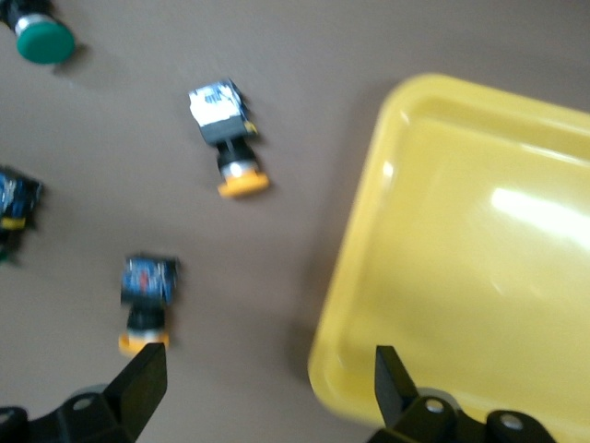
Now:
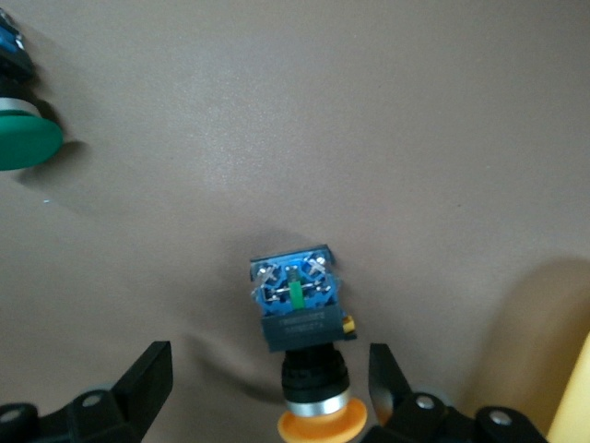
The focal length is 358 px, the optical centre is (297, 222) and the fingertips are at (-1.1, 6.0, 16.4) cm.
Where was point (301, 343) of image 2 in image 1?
[225, 138]
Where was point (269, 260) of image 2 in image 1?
[197, 90]
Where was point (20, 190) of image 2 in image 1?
[53, 79]
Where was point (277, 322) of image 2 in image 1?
[209, 128]
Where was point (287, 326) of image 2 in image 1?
[215, 129]
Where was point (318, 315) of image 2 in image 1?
[228, 119]
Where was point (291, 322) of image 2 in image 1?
[217, 126]
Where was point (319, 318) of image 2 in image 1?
[229, 121]
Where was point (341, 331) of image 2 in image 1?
[245, 129]
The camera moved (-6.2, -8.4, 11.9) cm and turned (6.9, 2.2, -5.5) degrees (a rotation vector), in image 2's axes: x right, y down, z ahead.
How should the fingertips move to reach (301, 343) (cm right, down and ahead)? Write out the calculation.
In image 1: (225, 138)
Lens distortion: small
Corrected for the turn = (225, 138) rotated by (-6.9, -2.2, 5.5) degrees = (219, 175)
Parallax in y = 175 − 343 = -168 px
Pixels from centre = 175 − 222 = -47 px
Depth = (focal length × move down − pixels from centre × move ahead) / parallax = (358 × (-8.4) − (-47) × 11.9) / (-168) = (-3007.2 − (-559.3)) / (-168) = -2447.9 / (-168) = 14.6 cm
Right of the camera = (x − centre x) × depth / focal length = (301 − 297) × 14.6 / 358 = 0.2 cm
Down from the camera = (y − centre y) × depth / focal length = (343 − 222) × 14.6 / 358 = 4.9 cm
From the fingertips = (right, down, depth) − fingertips = (0.2, 4.9, 14.6) − (-1.1, 6.0, 16.4) = (1.3, -1.1, -1.8) cm
Is that point where the fingertips would close? maybe
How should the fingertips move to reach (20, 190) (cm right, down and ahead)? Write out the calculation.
In image 1: (53, 79)
Lens distortion: small
Corrected for the turn = (53, 79) rotated by (-6.9, -2.2, 5.5) degrees = (56, 101)
Parallax in y = 101 − 190 = -89 px
Pixels from centre = 101 − 222 = -121 px
Depth = (focal length × move down − pixels from centre × move ahead) / parallax = (358 × (-8.4) − (-121) × 11.9) / (-89) = (-3007.2 − (-1439.9)) / (-89) = -1567.3 / (-89) = 17.6 cm
Right of the camera ≈ -13.8 cm
Down from the camera ≈ -1.6 cm
From the fingertips = (right, down, depth) − fingertips = (-13.8, -1.6, 17.6) − (-1.1, 6.0, 16.4) = (-12.7, -7.6, 1.2) cm
Is that point where the fingertips would close? no
